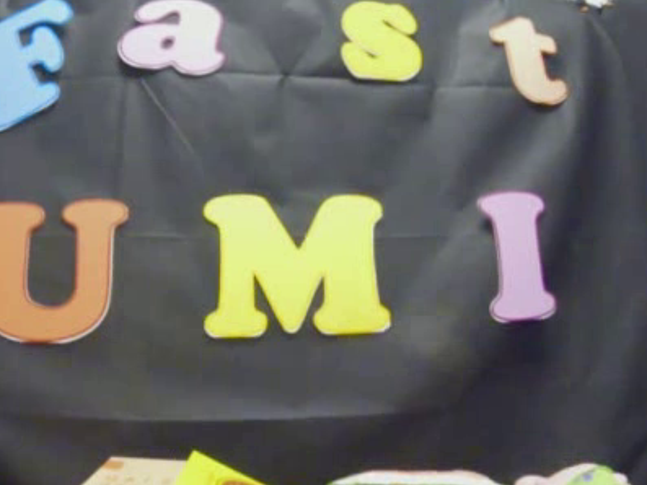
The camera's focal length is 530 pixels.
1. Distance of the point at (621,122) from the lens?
Roughly 1.189 m.
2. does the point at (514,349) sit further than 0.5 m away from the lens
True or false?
True.
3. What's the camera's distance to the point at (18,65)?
Roughly 1.019 m.
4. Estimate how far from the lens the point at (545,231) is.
Roughly 1.098 m.
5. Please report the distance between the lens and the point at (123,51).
Roughly 1.057 m.
